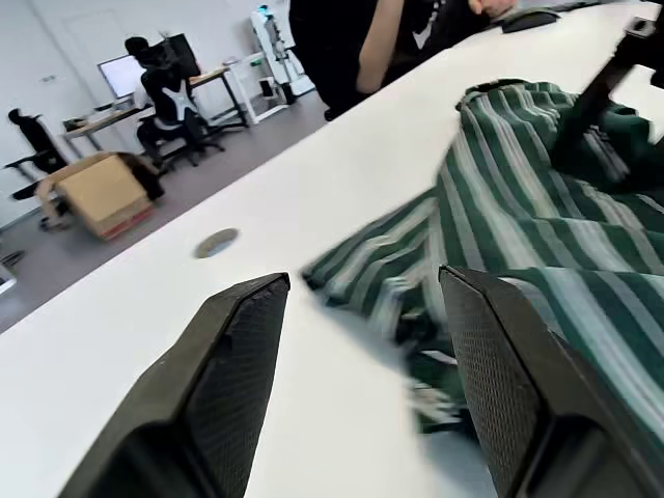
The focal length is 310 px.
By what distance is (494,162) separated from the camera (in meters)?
0.281

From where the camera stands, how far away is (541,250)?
18.5cm

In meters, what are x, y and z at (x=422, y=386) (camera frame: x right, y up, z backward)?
(0.040, -0.060, -0.157)

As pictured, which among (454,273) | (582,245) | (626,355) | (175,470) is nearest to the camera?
(175,470)

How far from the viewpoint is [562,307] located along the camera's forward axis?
0.457 ft

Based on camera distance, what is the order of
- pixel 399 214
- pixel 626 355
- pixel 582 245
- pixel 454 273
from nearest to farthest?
pixel 454 273 < pixel 626 355 < pixel 582 245 < pixel 399 214

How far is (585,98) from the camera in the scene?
0.230 meters

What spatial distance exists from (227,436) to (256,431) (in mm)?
16

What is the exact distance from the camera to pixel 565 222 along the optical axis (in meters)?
0.195

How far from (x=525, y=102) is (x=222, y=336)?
405mm

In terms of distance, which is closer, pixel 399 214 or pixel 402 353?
pixel 402 353

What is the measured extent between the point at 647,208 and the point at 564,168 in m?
0.066

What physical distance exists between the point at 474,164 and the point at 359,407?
0.233 metres

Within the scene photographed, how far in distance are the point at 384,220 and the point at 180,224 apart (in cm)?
29.9

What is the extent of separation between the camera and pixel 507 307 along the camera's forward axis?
68mm

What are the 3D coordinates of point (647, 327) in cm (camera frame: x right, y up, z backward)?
(12.7, -2.5, -12.9)

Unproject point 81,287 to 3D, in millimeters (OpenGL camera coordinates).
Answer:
(-303, -25, -366)

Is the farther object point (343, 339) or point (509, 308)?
point (343, 339)

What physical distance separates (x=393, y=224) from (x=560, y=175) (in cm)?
13.7

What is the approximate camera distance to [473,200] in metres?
0.240

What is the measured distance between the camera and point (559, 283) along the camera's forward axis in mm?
145

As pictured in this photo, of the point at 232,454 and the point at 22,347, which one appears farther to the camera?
the point at 22,347

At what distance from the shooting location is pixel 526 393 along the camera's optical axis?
0.055 m
